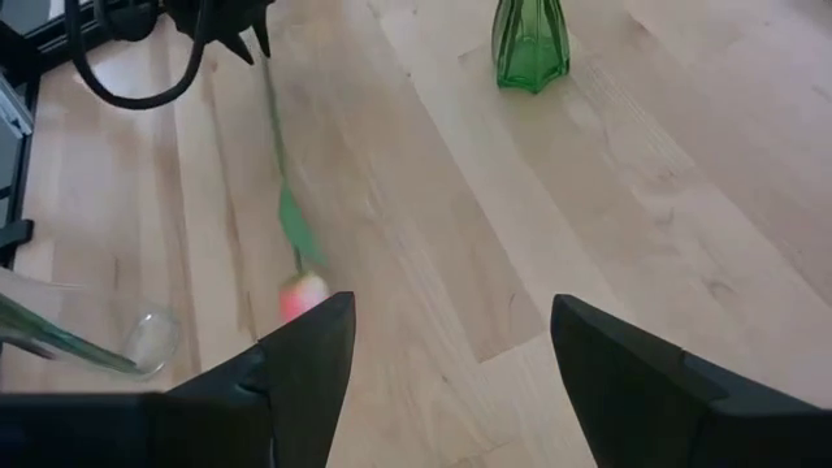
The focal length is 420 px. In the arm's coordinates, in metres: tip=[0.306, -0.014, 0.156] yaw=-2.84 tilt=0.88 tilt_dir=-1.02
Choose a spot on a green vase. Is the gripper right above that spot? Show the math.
Green vase: pixel (532, 47)
Where the gripper would land: (517, 394)
Error right in the image ≈ 0.042 m
Error up in the image ≈ 0.250 m
Image right, in the arm's axes = (cos(yaw), sin(yaw)) = (cos(-2.84), sin(-2.84)) = (-0.955, -0.297)
Image up, in the arm's axes = (-sin(yaw), cos(yaw)) = (0.297, -0.955)
Move = error right × image right + error up × image up = 0.042 × (-0.955, -0.297) + 0.250 × (0.297, -0.955) = (0.034, -0.251) m
New position = tip + move = (0.306, -0.014) + (0.034, -0.251) = (0.340, -0.265) m
Distance to move = √(0.034² + (-0.251)²) = 0.253 m
Lined up (within 0.02 m)? 0.253 ≥ 0.02, so no
